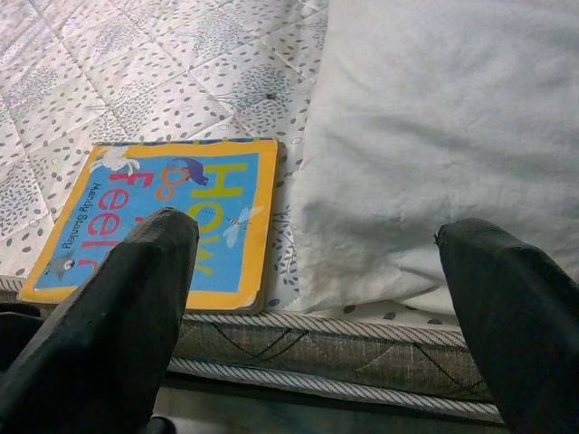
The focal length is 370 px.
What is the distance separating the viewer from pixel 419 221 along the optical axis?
0.677ft

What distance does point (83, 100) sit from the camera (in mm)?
427

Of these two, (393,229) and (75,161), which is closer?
(393,229)

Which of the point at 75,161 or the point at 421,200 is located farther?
the point at 75,161

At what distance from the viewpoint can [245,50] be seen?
0.440 m

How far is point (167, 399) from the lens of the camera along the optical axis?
63.2cm

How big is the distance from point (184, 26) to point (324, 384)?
1.518 ft

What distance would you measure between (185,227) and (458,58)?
170 millimetres

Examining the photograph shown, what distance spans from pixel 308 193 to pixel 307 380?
15.6cm

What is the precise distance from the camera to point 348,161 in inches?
8.46

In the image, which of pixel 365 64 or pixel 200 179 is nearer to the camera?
pixel 365 64

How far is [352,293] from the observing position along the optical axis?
0.242 meters

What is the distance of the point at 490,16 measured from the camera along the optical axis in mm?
185

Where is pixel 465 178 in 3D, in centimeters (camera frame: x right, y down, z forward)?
(8.9, -1.9, 18.8)

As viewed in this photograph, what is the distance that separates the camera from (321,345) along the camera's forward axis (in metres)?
0.261

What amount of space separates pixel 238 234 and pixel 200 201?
0.168 feet

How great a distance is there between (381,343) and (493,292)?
0.612 feet

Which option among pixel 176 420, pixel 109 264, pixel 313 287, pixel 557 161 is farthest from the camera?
pixel 176 420

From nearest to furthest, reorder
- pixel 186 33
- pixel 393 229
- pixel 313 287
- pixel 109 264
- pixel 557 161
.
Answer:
pixel 109 264 → pixel 557 161 → pixel 393 229 → pixel 313 287 → pixel 186 33

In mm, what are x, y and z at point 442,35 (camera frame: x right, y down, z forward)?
(80, -96, 195)

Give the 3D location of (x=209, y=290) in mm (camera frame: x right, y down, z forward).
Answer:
(-61, 56, 273)

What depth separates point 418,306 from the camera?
23.4 centimetres

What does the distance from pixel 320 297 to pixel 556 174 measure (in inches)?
5.90
